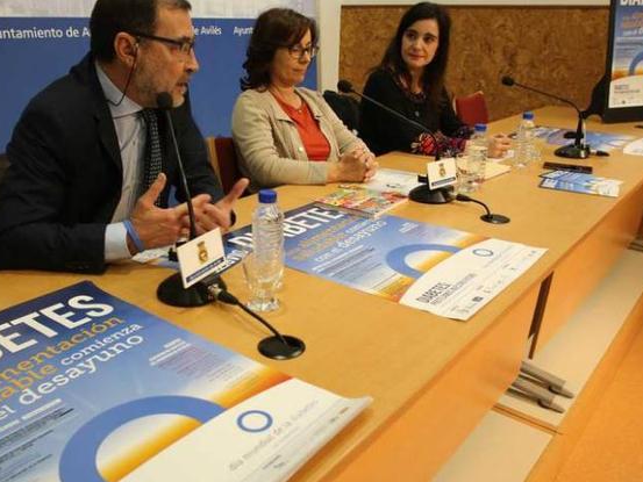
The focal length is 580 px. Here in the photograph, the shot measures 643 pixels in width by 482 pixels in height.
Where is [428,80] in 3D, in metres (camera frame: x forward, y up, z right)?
(2.69, 0.73, 0.48)

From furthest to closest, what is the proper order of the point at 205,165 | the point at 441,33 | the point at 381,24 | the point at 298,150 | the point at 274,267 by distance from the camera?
the point at 381,24
the point at 441,33
the point at 298,150
the point at 205,165
the point at 274,267

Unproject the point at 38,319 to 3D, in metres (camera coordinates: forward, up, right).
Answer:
(0.95, -0.13, -0.48)

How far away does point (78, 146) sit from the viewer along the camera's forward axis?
127 cm

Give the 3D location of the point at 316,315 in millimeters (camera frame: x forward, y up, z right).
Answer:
(1003, -129, -9)

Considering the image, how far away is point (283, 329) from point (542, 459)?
98 centimetres

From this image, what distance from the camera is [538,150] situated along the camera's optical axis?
2374 millimetres

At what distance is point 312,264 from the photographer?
3.97 ft

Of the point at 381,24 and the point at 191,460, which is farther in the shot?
the point at 381,24

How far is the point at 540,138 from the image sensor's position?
2.60m

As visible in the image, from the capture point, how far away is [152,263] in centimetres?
119

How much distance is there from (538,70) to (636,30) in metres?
0.74

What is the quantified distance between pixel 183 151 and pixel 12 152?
50 cm

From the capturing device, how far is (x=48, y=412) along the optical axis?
72 centimetres

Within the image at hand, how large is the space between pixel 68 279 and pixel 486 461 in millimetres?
1115

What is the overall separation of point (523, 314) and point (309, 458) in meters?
0.83

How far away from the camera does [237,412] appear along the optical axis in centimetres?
73

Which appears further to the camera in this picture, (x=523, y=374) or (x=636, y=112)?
(x=636, y=112)

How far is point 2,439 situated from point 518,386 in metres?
1.49

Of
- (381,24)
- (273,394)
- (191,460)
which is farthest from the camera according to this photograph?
(381,24)

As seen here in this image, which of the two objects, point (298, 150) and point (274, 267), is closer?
point (274, 267)

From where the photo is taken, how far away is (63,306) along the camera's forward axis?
1.00m

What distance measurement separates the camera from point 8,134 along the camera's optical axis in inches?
94.1
